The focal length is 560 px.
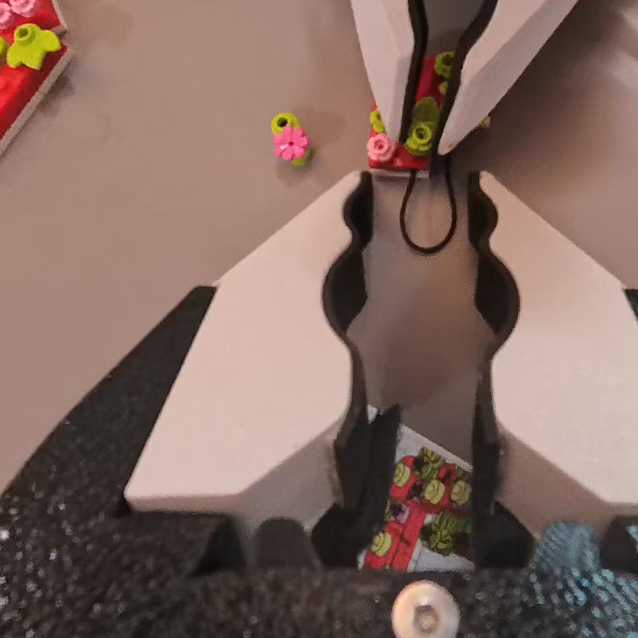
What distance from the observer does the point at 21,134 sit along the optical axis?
0.18 metres

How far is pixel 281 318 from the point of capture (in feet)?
0.30

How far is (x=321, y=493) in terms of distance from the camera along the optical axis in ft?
0.25

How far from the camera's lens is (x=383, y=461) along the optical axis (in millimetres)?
146

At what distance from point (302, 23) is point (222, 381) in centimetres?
12.6

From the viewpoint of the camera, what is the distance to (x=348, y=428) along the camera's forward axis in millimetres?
75

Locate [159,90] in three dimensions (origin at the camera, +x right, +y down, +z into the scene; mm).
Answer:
(-46, -70, 171)

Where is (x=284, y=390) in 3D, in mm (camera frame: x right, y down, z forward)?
(-4, 9, 80)

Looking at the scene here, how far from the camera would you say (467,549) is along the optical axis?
139 mm

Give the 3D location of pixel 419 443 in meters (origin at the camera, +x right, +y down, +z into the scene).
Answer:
(0.027, 0.031, 0.145)

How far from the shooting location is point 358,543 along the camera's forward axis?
146 millimetres

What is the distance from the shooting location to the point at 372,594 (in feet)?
0.18

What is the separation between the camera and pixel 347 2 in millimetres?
158
